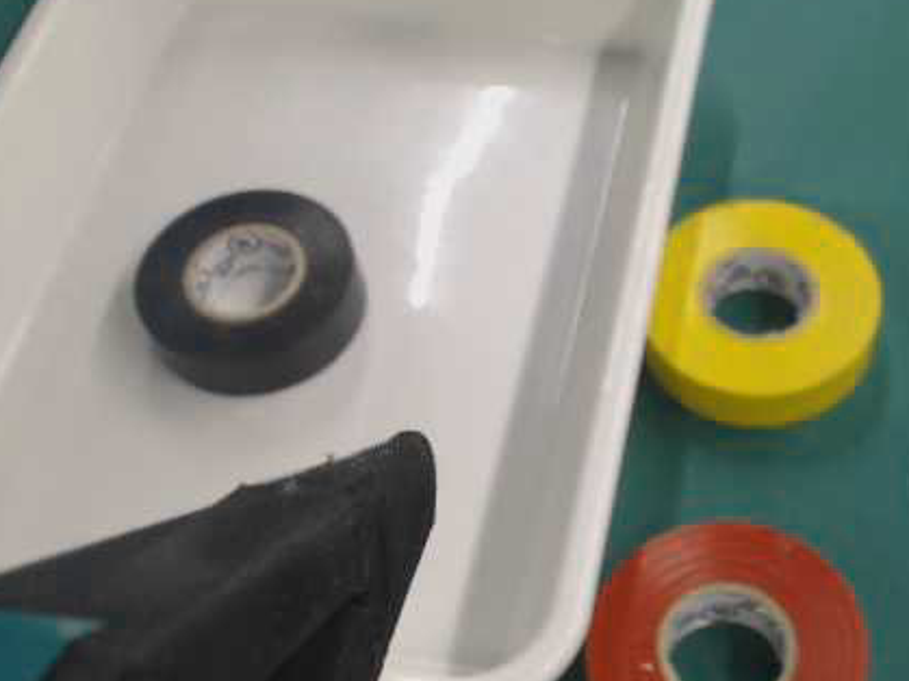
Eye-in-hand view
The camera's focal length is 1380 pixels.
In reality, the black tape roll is 6 cm wide.
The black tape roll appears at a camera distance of 42 cm.
